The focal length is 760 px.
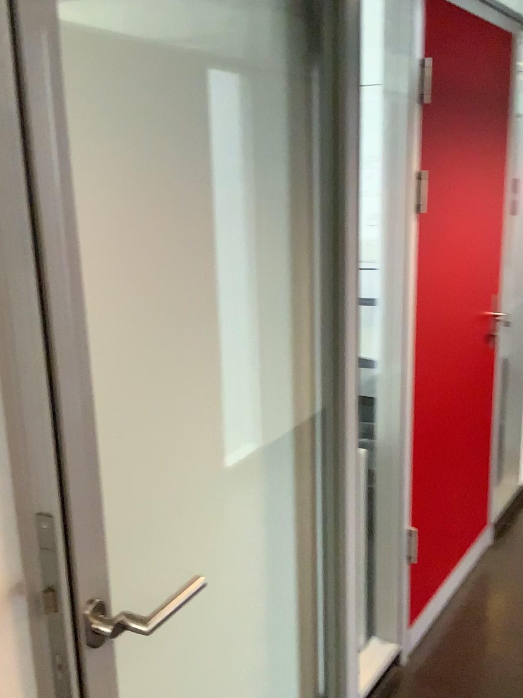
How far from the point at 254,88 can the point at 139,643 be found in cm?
106

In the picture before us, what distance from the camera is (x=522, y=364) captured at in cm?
370

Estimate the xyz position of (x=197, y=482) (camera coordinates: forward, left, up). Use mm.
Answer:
(1479, 125, -260)

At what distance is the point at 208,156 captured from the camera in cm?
141

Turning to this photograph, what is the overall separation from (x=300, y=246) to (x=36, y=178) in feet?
3.03

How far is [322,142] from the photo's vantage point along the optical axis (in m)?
1.69

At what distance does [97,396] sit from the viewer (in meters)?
1.21

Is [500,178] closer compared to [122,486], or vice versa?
[122,486]

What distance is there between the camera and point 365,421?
6.88ft

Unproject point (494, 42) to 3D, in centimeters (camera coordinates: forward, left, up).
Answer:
(281, -85, 112)

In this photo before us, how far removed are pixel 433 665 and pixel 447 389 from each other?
0.96m

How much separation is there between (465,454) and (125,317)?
2.15 m

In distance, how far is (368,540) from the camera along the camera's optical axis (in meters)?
2.23

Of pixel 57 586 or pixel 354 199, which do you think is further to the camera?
pixel 354 199

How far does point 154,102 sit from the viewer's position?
127cm

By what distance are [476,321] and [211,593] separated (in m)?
1.78

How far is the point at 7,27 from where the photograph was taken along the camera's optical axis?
84cm

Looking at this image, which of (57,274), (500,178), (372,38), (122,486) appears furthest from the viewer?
(500,178)

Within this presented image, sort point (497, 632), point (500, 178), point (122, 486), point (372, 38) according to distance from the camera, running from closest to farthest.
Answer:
point (122, 486)
point (372, 38)
point (497, 632)
point (500, 178)

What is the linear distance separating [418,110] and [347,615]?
1429mm

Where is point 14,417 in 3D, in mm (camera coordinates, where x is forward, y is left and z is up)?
(963, 311, -87)

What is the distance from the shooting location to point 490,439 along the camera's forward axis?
11.2ft
